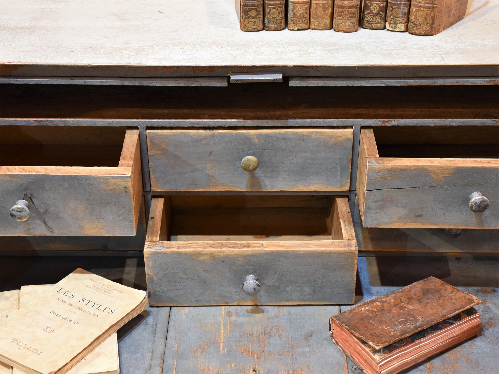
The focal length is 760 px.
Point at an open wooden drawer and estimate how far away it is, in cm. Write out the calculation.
Position in the image: (250, 247)
Endpoints: (145, 251), (356, 251)
Size in the image = 356 - 145 = 211 px
True size ≈ 26.8 cm
Depth = focal length · true size / size in the image = 760 · 26.8 / 211 = 96.5 cm
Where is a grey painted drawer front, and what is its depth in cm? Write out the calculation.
Position in the image: (264, 145)
Endpoints: (150, 160), (350, 160)
Size in the image = 350 - 150 = 200 px
True size ≈ 25.3 cm
Depth = focal length · true size / size in the image = 760 · 25.3 / 200 = 96.1 cm
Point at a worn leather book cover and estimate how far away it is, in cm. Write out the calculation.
Position in the image: (405, 311)
Endpoints: (331, 321), (477, 297)
Size in the image = √((477 - 331)² + (321 - 297)²) = 148 px
True size ≈ 17.7 cm
Depth = focal length · true size / size in the image = 760 · 17.7 / 148 = 90.9 cm
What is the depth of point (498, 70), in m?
0.885
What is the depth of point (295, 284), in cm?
95.2
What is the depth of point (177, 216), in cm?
113.7
